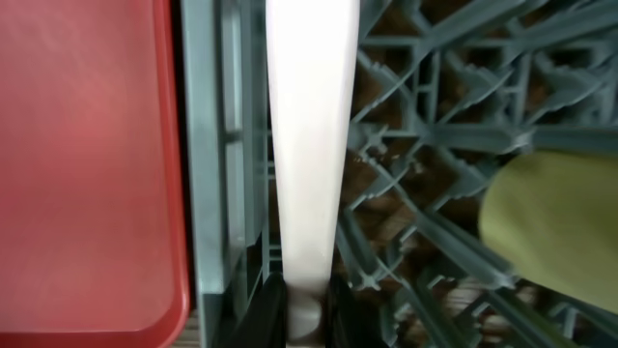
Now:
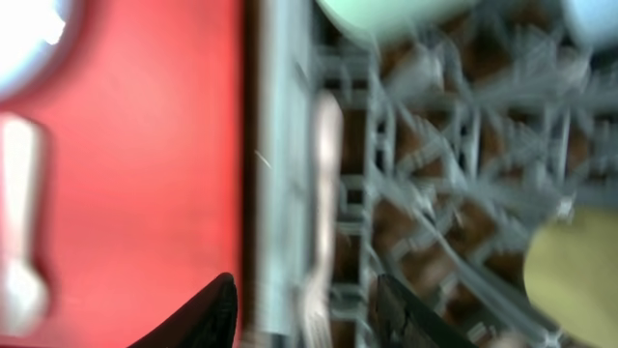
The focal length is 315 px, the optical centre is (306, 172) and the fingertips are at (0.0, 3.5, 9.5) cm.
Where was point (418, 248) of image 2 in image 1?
[374, 198]
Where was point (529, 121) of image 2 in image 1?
[490, 63]
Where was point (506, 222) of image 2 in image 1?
[464, 170]
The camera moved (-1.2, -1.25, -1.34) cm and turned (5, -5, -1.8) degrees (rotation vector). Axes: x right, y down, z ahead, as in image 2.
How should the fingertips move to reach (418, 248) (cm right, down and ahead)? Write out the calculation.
Match in image 1: (374, 198)
Lens distortion: small, but the point shifts too little to triangulate reliably
Estimated depth ≈ 20.4 cm
Right of the camera = (x - centre x) × depth / focal length = (418 - 306) × 20.4 / 315 = 7.3 cm
Down from the camera = (y - centre y) × depth / focal length = (248 - 172) × 20.4 / 315 = 4.9 cm
From the fingertips = (right, down, depth) - fingertips = (7.3, 4.9, 20.4) - (0.0, 3.5, 9.5) = (7.3, 1.4, 10.9) cm
Between the fingers? no
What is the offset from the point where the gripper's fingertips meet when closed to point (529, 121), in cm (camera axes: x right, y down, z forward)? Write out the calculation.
Match in image 1: (490, 63)
Lens distortion: small
With the camera's turn undone = (490, 63) rotated by (-5, 5, 1.8) degrees = (527, 94)
Shift in y = 94 - 121 = -27 px
Pixels from centre = 94 - 172 = -78 px
Depth = (focal length × move down - pixels from centre × move ahead) / shift = (315 × (-1.25) - (-78) × (-1.34)) / (-27) = (-393.75 - 104.52) / (-27) = -498.27 / (-27) = 18.5 cm
Right of the camera ≈ 13.3 cm
Down from the camera ≈ -3.1 cm
From the fingertips = (right, down, depth) - fingertips = (13.3, -3.1, 18.5) - (0.0, 3.5, 9.5) = (13.3, -6.6, 9.0) cm
Between the fingers? no
